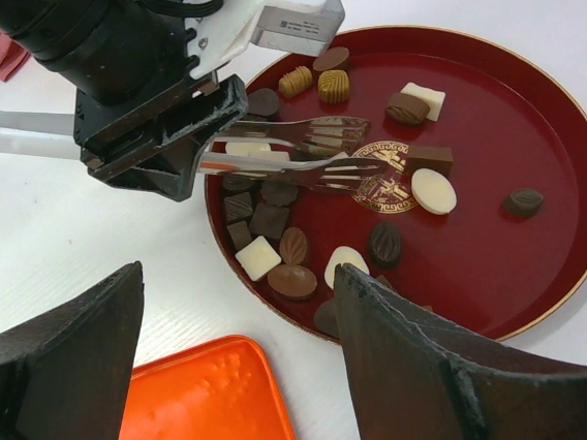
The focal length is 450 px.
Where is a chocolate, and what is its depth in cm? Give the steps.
Position in the image: (290, 277)
Opposite edges: (268, 282), (316, 282)
Apparent size = 316 - 268 = 48 px
Physical size: about 3.6 cm
Depth = focal length * physical size / apparent size = 450 * 3.6 / 48 = 33.8 cm
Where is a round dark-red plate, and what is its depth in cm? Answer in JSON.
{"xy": [494, 266], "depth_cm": 32.3}
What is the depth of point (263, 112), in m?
0.402
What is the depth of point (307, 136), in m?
0.387
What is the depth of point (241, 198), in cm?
37.0
